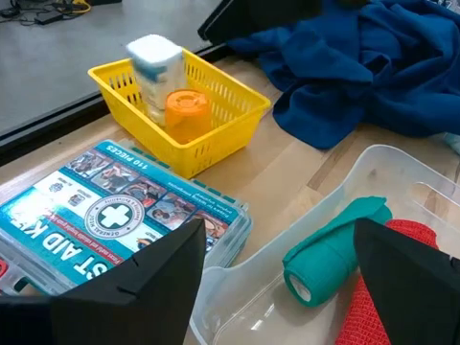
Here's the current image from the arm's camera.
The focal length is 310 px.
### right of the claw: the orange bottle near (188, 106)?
No.

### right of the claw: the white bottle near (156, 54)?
No.

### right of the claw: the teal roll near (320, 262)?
Yes.

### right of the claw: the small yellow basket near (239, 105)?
No.

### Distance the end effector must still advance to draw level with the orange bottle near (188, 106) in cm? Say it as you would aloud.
Seventeen centimetres.

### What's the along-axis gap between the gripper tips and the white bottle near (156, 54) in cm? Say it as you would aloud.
Twenty-one centimetres.

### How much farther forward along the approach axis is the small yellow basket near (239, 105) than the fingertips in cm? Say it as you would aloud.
Twenty-four centimetres.

